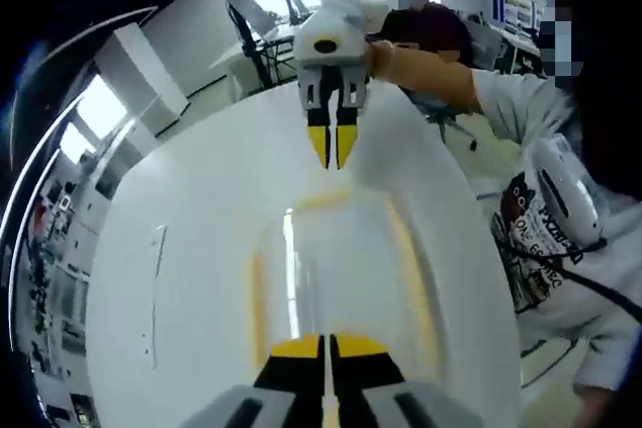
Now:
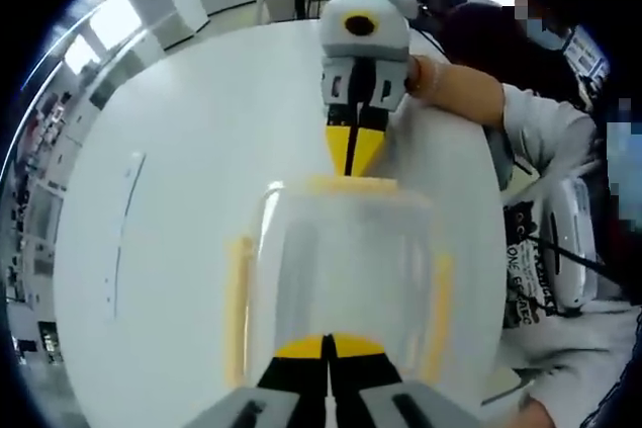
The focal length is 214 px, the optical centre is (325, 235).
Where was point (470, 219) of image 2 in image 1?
[443, 208]
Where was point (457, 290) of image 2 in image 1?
[449, 269]
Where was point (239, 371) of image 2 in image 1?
hidden
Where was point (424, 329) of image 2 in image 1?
[429, 311]
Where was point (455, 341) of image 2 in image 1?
[464, 314]
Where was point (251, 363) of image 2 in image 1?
hidden
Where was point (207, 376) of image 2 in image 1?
hidden
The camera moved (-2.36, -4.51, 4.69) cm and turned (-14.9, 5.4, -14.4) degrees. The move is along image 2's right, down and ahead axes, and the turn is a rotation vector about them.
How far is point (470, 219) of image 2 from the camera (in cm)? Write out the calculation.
Same point in image 1: (443, 208)
Lens distortion: too large to triangulate
Depth by eye: about 20.7 cm
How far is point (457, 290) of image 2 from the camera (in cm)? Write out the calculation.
Same point in image 1: (449, 269)
Lens distortion: too large to triangulate
Depth by eye: about 19.1 cm
